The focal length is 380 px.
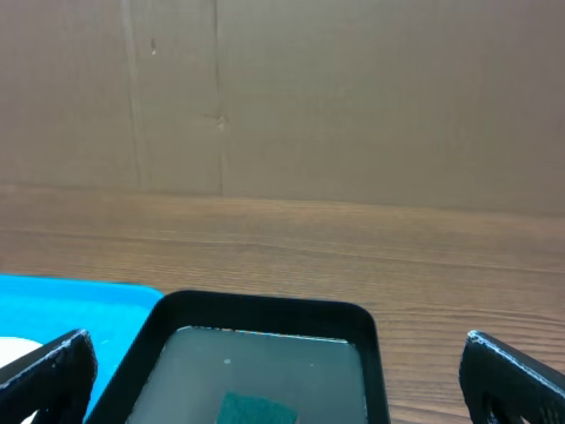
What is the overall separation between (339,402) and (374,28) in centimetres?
47.2

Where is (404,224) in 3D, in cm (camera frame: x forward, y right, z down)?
(56.0, 17.8, 1.8)

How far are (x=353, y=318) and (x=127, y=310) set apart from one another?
0.221 meters

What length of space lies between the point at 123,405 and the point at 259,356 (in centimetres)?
11.1

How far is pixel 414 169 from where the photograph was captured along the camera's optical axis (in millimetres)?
597

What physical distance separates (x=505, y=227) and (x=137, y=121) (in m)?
0.589

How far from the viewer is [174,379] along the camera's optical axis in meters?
0.301

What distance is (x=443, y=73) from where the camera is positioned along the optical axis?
0.541 meters

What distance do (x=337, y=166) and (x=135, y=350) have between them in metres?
0.417

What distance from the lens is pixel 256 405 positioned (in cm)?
25.4

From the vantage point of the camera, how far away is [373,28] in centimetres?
52.8

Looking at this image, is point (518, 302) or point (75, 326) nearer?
point (75, 326)

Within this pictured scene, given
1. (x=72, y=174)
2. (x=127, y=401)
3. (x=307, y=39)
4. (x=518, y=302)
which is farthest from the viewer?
(x=72, y=174)

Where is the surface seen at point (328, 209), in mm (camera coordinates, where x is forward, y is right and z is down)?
(608, 73, -5)

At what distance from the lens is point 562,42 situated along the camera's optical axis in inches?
20.18

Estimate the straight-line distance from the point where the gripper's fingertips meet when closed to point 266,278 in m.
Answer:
0.343

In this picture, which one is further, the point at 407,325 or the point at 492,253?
the point at 492,253

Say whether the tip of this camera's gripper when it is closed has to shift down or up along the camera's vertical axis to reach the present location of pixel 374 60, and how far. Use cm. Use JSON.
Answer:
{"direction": "up", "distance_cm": 25.0}

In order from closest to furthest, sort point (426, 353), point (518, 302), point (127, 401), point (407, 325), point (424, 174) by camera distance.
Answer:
point (127, 401) → point (426, 353) → point (407, 325) → point (518, 302) → point (424, 174)

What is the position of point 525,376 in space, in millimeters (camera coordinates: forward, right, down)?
(72, 46, 31)

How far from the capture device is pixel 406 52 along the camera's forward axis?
53.5cm

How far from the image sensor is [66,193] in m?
0.647

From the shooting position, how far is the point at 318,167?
0.612 m

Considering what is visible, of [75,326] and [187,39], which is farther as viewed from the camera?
[187,39]

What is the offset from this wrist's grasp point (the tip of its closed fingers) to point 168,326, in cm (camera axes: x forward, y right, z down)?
(24.5, -10.0, 6.8)

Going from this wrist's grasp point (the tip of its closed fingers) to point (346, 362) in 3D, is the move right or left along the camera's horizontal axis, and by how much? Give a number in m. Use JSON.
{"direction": "right", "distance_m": 0.056}

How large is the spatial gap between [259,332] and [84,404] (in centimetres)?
26.9
